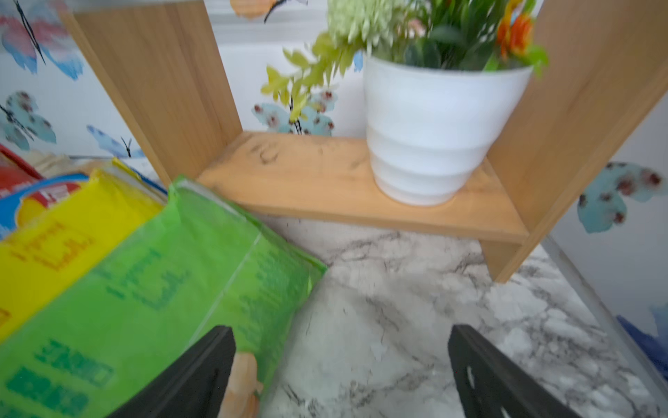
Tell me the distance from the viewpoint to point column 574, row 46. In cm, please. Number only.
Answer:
17.3
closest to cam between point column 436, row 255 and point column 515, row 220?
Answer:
point column 515, row 220
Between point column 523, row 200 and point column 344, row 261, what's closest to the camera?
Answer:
point column 523, row 200
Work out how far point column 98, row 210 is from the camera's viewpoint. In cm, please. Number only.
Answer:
19.5
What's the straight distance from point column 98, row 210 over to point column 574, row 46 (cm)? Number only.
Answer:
39.4
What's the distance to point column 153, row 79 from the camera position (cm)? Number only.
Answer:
21.5
